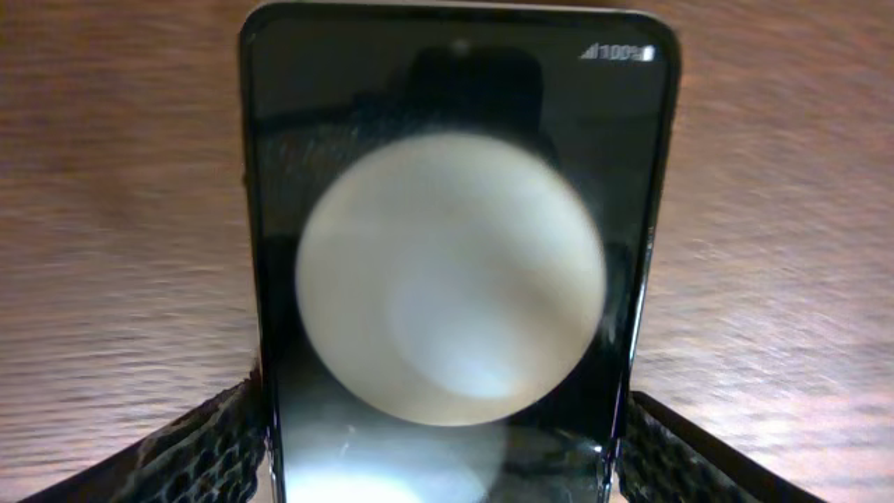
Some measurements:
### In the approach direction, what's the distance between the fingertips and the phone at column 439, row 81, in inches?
0.5

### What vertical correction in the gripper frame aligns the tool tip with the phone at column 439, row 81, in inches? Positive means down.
-2.5

